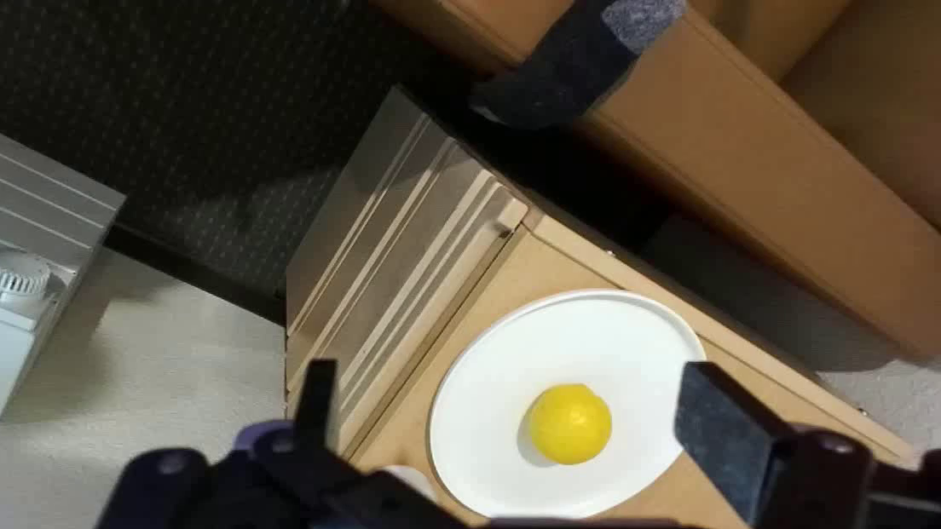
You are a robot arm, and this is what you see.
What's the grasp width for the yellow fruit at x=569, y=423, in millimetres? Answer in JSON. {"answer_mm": 76}
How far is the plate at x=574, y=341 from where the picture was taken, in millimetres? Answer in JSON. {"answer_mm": 553}
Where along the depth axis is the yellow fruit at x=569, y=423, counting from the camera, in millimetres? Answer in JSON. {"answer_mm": 560}
